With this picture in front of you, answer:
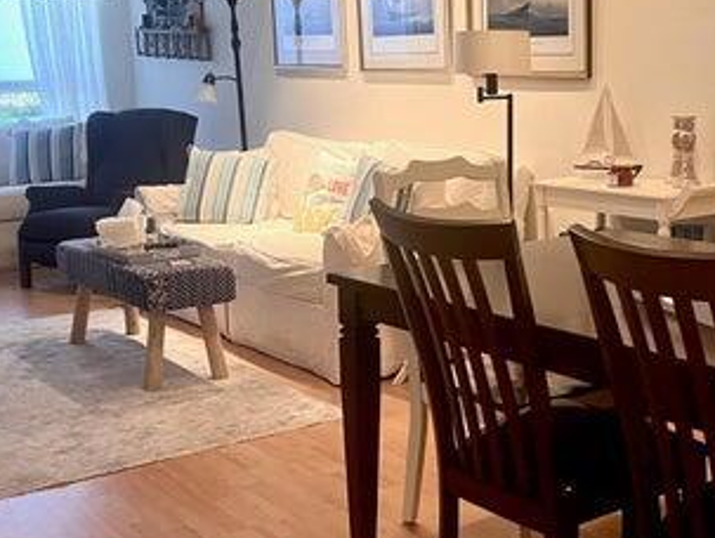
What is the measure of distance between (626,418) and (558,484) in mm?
300

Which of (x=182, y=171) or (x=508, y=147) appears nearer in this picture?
(x=508, y=147)

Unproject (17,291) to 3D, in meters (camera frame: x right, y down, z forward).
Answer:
(-1.91, 0.12, 6.59)

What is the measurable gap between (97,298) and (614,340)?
4.57 meters

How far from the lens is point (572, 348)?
2.09 m

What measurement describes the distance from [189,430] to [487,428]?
1951mm

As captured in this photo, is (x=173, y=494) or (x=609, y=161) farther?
(x=609, y=161)

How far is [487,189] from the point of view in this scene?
4284mm

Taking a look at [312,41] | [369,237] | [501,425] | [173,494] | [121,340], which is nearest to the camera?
[501,425]

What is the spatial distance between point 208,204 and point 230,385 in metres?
1.61

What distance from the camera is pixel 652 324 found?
1.77m

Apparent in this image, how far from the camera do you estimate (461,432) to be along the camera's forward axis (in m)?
2.38

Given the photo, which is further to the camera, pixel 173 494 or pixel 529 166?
pixel 529 166

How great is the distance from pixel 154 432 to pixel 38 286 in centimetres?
296

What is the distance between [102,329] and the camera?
5510mm

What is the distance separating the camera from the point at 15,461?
3770 millimetres

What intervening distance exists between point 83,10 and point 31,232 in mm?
2464

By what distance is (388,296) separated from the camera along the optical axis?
2.56m

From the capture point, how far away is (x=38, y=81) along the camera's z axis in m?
8.28

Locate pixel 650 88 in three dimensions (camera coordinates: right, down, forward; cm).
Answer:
(115, -71, 436)

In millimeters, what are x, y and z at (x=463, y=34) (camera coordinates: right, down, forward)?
(421, -929, 4446)

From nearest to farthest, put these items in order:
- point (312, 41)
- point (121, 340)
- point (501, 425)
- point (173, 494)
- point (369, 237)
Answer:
point (501, 425) → point (173, 494) → point (369, 237) → point (121, 340) → point (312, 41)

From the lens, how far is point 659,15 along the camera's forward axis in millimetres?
4267
